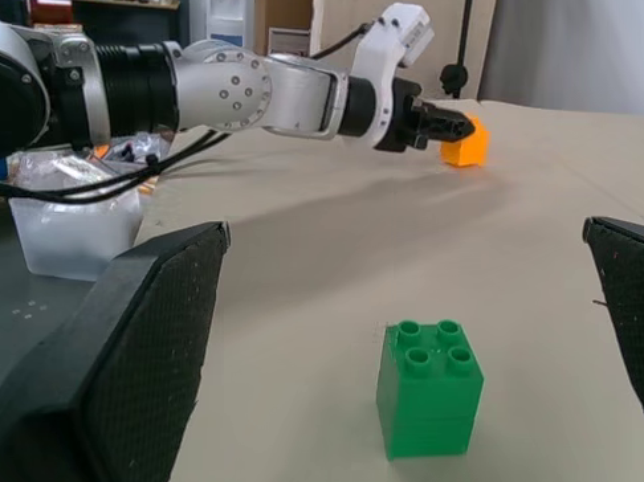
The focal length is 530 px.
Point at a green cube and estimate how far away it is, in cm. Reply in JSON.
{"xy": [428, 389], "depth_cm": 18.1}
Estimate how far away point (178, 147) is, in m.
0.446
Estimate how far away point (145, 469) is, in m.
0.066
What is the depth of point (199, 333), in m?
0.086
